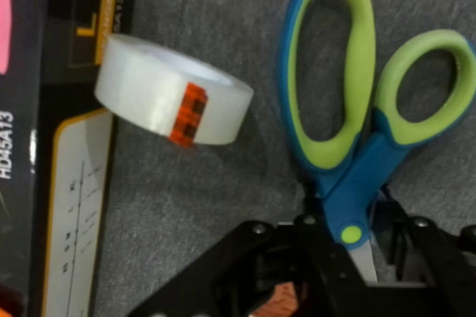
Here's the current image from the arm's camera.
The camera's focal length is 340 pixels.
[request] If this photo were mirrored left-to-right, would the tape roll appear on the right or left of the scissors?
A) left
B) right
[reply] B) right
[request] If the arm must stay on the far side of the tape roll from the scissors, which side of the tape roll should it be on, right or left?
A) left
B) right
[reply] A) left
